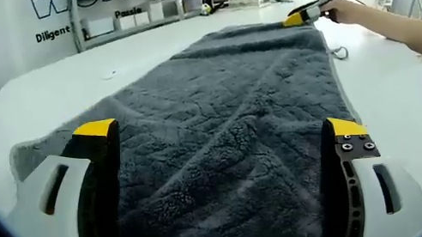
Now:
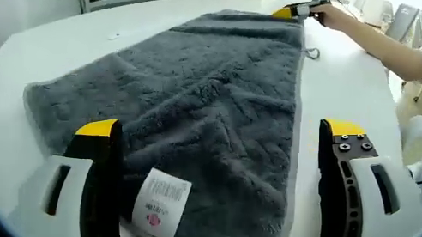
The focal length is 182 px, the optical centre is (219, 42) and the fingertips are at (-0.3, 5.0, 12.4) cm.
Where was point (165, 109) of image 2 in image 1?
[191, 173]
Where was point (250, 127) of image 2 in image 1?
[315, 169]
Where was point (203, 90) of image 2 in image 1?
[238, 135]
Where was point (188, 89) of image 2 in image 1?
[216, 137]
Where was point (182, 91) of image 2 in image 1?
[207, 140]
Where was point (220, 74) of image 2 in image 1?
[253, 106]
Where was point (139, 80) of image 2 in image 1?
[146, 131]
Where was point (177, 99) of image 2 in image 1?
[204, 156]
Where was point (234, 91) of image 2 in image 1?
[275, 124]
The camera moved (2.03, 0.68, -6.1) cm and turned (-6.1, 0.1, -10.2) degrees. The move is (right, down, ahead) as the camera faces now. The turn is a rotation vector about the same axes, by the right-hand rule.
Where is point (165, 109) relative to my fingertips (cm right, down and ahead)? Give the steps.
Match in image 1: (191, 173)
Lens distortion: too large to triangulate
Depth ≈ 17.5 cm
Right of the camera ≈ -5.5 cm
Down from the camera ≈ 7.0 cm
Offset = (right, down, depth) - fingertips = (-5.5, 7.0, 17.5) - (-0.3, 5.0, 12.4) = (-5.2, 2.0, 5.1) cm
Would closing now pinch that exact spot? no
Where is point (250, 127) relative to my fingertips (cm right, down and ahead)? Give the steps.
Match in image 1: (315, 169)
Lens distortion: too large to triangulate
Depth ≈ 16.0 cm
Right of the camera ≈ 3.1 cm
Down from the camera ≈ 8.2 cm
Offset = (right, down, depth) - fingertips = (3.1, 8.2, 16.0) - (-0.3, 5.0, 12.4) = (3.4, 3.2, 3.6) cm
Would closing now pinch that exact spot? no
